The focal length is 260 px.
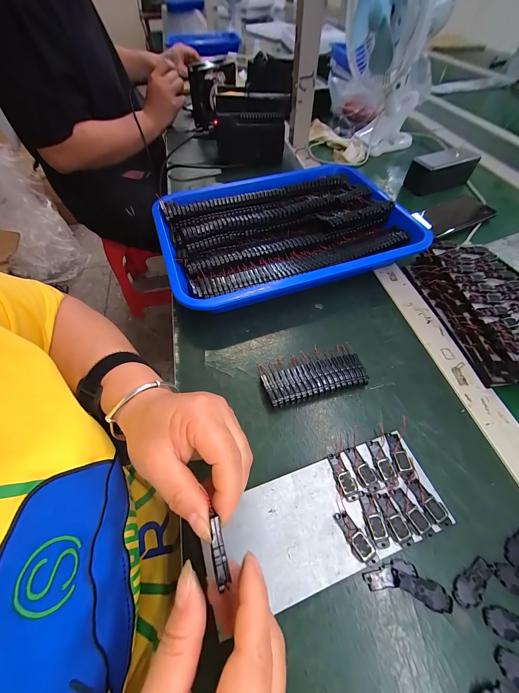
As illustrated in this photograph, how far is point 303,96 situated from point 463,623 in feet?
2.742

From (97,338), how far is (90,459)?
0.127 meters

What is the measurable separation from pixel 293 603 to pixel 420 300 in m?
0.355

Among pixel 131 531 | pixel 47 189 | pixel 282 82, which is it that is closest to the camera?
pixel 131 531

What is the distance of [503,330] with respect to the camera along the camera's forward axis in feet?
0.916

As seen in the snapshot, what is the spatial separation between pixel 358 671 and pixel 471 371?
11.11 inches

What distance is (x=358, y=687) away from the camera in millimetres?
169

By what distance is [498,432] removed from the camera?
256 millimetres

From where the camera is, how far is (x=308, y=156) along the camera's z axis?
1.977 ft

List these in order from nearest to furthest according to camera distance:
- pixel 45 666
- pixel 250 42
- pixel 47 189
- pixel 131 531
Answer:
1. pixel 45 666
2. pixel 131 531
3. pixel 250 42
4. pixel 47 189

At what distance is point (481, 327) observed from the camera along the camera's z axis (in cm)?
29.0

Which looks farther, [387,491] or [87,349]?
[87,349]

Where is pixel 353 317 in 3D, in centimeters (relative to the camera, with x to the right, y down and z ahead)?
(12.2, -3.8, 34.1)

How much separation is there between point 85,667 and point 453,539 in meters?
0.267

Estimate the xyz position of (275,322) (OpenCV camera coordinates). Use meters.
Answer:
(0.020, -0.030, 0.334)

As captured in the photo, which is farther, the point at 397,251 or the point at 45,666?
the point at 397,251

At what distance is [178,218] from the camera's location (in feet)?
1.313

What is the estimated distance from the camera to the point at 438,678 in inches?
6.74

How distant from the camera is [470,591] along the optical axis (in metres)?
0.193

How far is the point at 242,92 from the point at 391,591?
0.787 meters

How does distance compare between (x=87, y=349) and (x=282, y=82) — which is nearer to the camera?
(x=87, y=349)

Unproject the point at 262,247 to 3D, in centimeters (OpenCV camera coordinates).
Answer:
(0.4, -13.9, 36.7)

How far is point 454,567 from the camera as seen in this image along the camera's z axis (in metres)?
0.201
